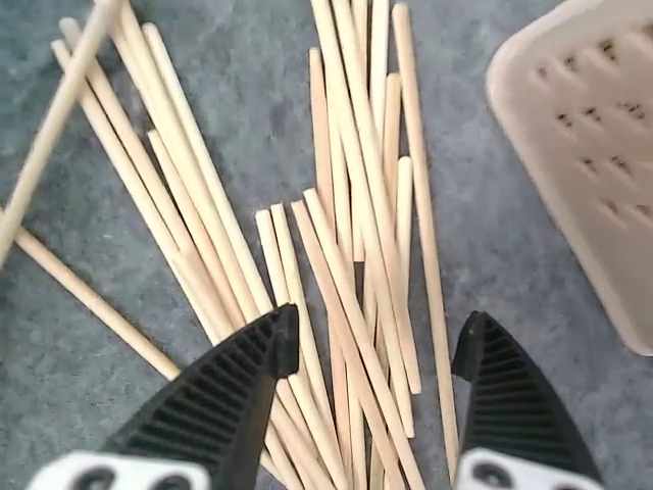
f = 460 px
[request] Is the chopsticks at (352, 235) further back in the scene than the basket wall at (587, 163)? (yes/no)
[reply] yes
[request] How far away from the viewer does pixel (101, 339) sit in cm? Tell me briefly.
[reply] 17.8 centimetres, roughly.
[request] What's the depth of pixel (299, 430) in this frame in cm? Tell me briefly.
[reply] Close to 18.1 centimetres.
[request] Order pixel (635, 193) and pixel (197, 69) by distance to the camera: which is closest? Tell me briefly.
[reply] Pixel (635, 193).
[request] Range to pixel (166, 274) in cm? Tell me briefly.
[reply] About 17.4 centimetres.
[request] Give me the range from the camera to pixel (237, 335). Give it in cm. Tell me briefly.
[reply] Around 11.5 centimetres.
